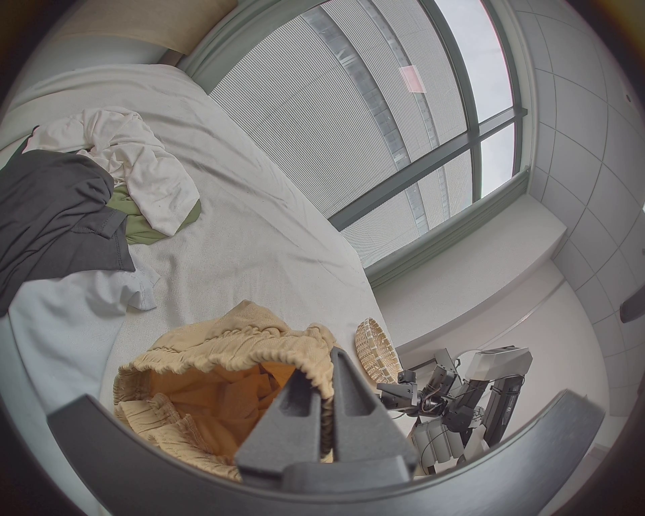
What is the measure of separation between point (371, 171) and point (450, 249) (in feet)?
4.558

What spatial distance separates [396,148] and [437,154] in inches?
15.93

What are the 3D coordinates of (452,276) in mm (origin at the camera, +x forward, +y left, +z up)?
(1667, -1467, -210)

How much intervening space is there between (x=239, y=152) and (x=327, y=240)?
638 millimetres

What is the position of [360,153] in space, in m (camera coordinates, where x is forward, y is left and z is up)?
(1.161, -0.294, 0.784)

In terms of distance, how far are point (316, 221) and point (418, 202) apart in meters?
1.059

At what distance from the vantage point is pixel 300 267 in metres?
0.556

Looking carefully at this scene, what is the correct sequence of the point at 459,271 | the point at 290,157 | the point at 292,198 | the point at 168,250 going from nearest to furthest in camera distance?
the point at 168,250, the point at 292,198, the point at 290,157, the point at 459,271

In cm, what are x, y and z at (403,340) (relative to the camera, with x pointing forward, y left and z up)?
(168.0, -89.2, -90.4)

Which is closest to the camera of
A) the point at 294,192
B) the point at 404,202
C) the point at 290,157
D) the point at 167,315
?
the point at 167,315

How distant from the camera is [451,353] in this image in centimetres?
175.1

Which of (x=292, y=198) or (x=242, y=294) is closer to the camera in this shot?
(x=242, y=294)

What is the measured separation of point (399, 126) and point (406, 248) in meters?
1.170

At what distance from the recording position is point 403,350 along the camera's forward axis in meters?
1.873

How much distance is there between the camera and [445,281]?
1.692 metres

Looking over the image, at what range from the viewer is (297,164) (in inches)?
44.63

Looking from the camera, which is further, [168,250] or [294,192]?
[294,192]

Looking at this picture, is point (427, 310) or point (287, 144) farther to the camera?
point (427, 310)

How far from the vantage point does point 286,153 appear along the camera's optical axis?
3.471 feet

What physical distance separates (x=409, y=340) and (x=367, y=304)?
1114 mm

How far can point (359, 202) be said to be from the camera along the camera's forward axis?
4.709 feet

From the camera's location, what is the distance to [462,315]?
1501 millimetres

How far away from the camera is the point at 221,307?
0.257 meters
